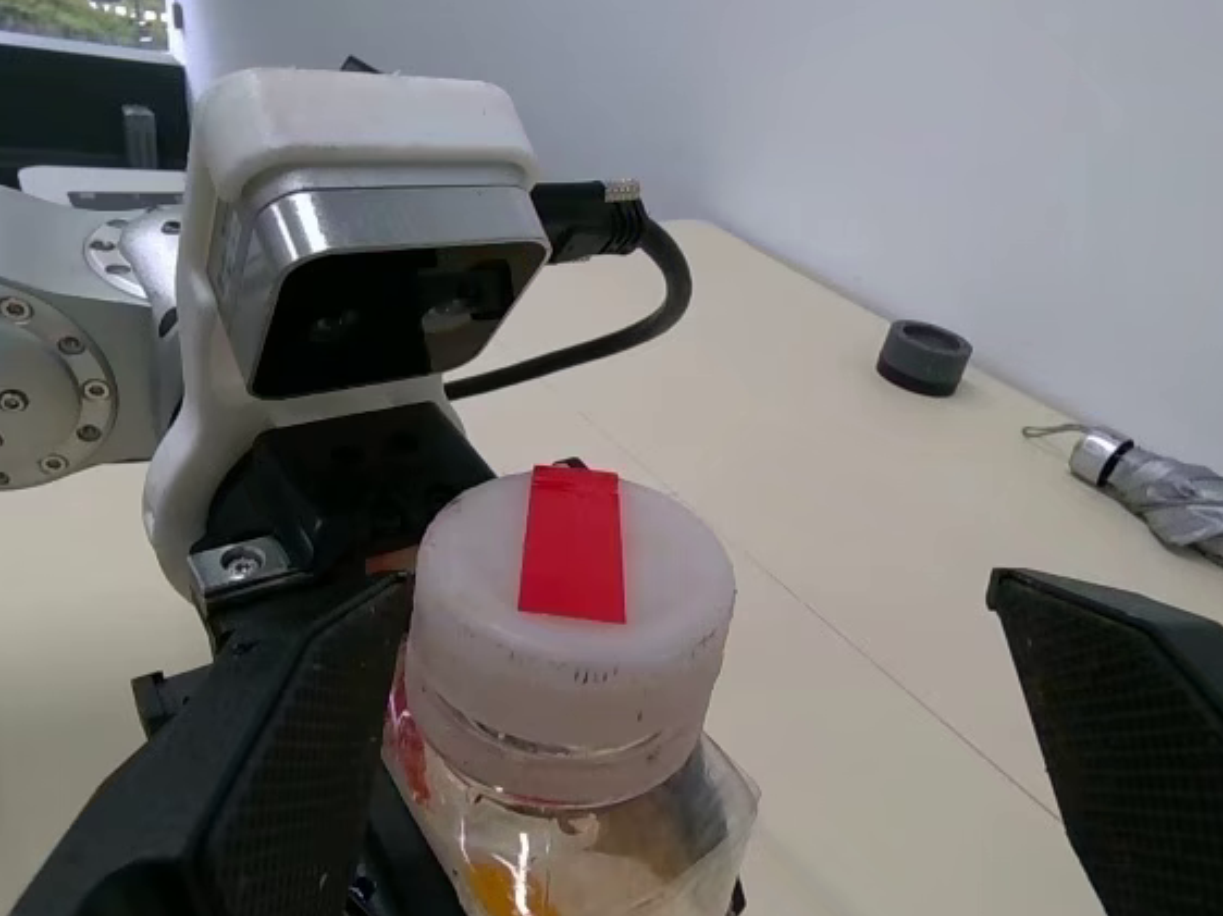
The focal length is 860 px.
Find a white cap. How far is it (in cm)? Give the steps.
Location: (556, 710)
Edges: (415, 619), (721, 659)
Apparent span = sqrt((721 - 415)^2 + (659 - 619)^2) = 309 px
Physical span: about 3.8 cm
Distance = focal length * physical span / apparent span = 860 * 3.8 / 309 = 10.6 cm
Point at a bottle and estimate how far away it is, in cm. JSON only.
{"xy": [566, 786], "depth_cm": 10.6}
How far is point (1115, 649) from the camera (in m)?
0.079
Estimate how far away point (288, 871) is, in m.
0.067
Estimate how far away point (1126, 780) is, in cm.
7.7
